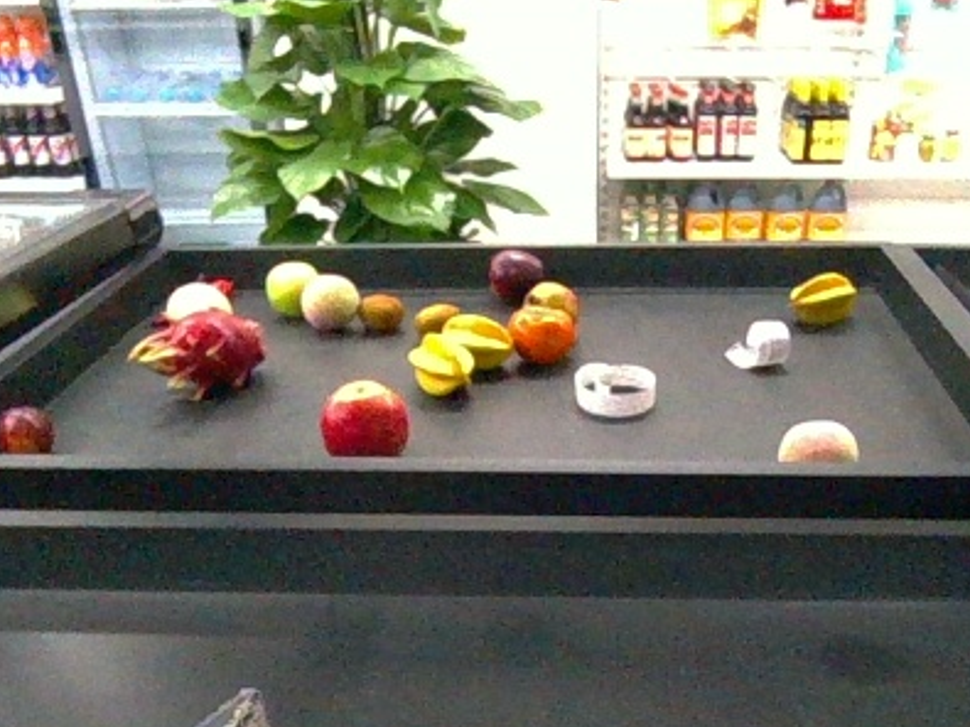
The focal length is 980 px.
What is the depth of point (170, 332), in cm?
115.5
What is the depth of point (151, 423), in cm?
111.0
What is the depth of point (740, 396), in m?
1.171
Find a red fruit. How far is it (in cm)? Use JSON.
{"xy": [207, 349], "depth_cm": 115.0}
